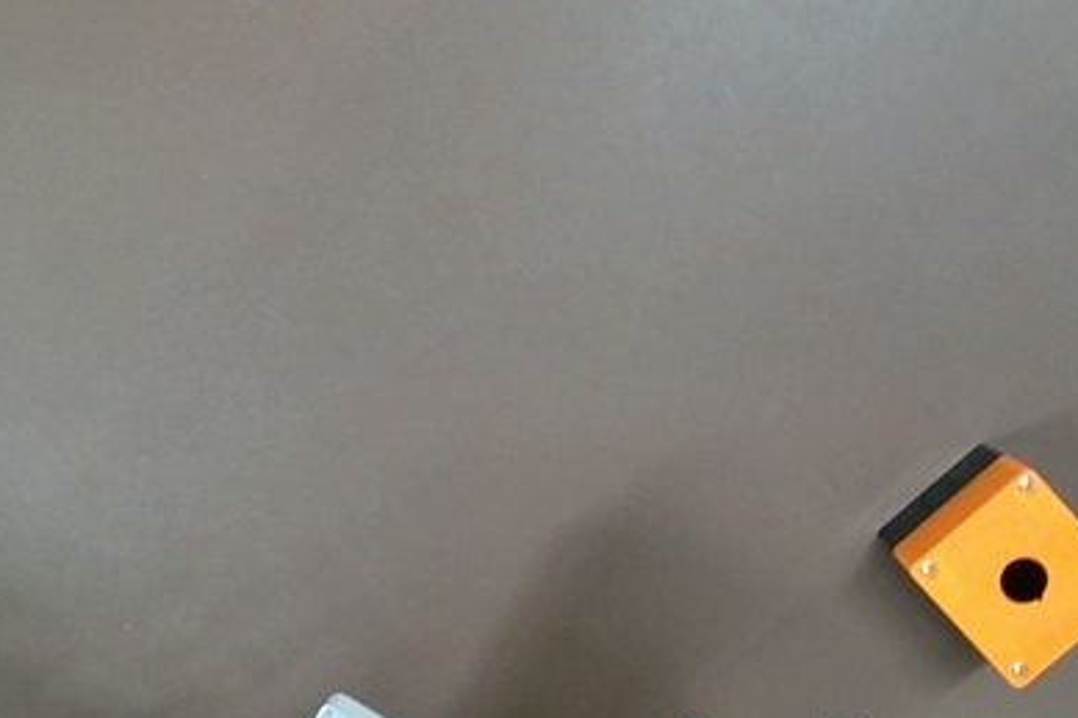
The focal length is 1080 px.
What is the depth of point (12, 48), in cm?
54.0
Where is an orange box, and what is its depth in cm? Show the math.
Position in the image: (990, 544)
Edges: (949, 616), (1069, 509)
Size in pixels = sqrt((1069 - 949)^2 + (616 - 509)^2) = 161 px
Actual size ≈ 7.2 cm
Distance from the camera = focal length * actual size / size in pixels = 1080 * 7.2 / 161 = 48.3 cm
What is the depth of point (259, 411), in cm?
55.6
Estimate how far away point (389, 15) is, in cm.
53.0
